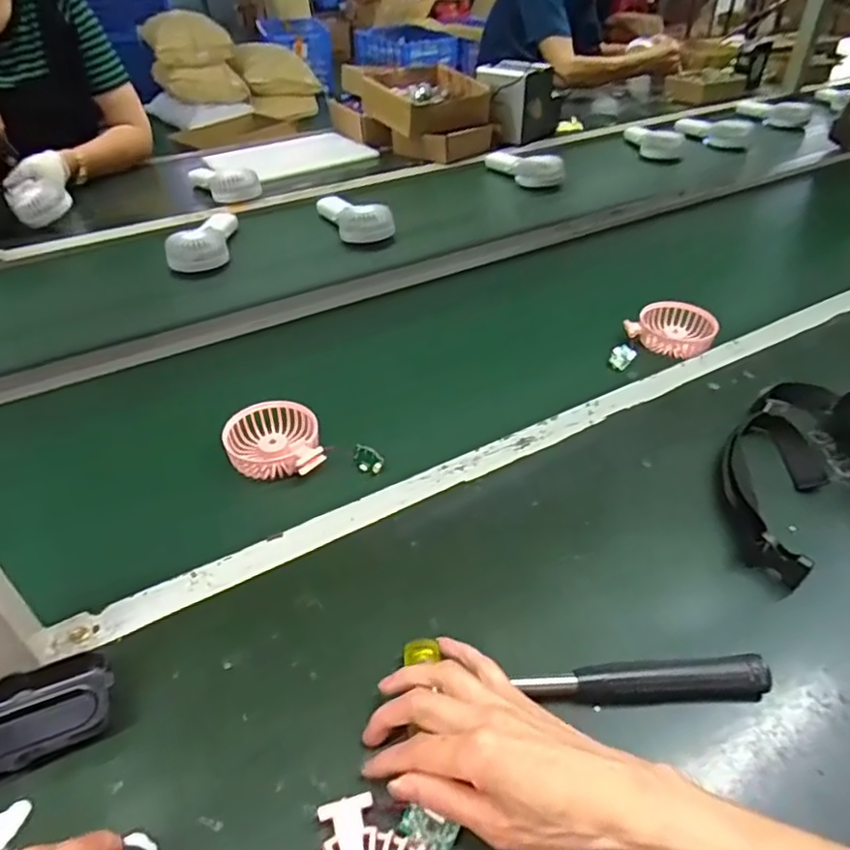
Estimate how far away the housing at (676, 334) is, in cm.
76.8
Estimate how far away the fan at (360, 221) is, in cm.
103.8
